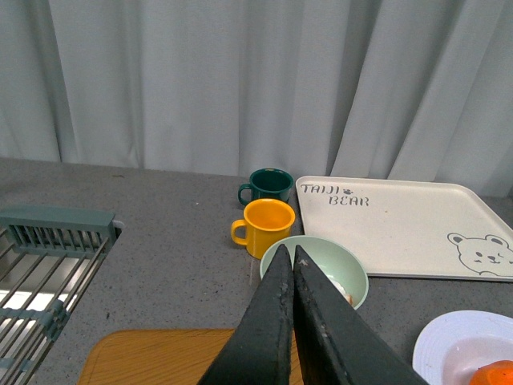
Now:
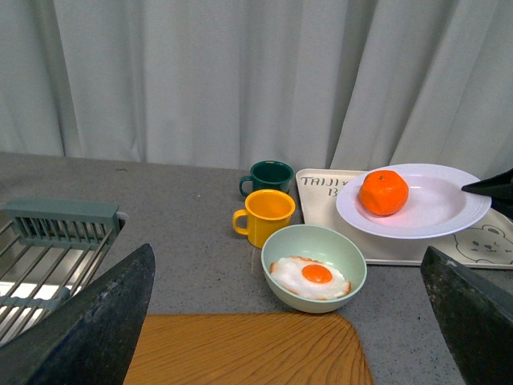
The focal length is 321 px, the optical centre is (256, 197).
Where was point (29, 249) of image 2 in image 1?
[23, 257]
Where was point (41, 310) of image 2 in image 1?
[34, 321]
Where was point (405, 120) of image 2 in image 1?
[407, 127]
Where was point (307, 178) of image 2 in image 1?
[307, 185]
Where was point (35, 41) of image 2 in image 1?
[31, 45]
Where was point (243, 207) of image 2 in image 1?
[241, 217]
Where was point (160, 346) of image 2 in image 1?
[155, 363]
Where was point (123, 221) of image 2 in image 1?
[119, 230]
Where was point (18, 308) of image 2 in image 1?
[10, 319]
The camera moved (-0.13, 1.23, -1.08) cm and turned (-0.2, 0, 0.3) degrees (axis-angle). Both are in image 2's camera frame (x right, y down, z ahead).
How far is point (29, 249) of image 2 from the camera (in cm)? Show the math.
Match in image 1: (23, 257)
Lens distortion: small
Without the rotation = (23, 257) rotated by (0.2, 0, -0.3) degrees = (23, 257)
Shift in y = 257 − 249 = 8 px, too small to triangulate
Depth ≈ 55.9 cm
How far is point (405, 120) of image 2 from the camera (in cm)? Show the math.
Match in image 1: (407, 127)
Lens distortion: small
Without the rotation = (407, 127) rotated by (0.2, 0, -0.3) degrees = (407, 125)
Shift in y = 125 − 120 = 5 px, too small to triangulate
Depth ≈ 63.5 cm
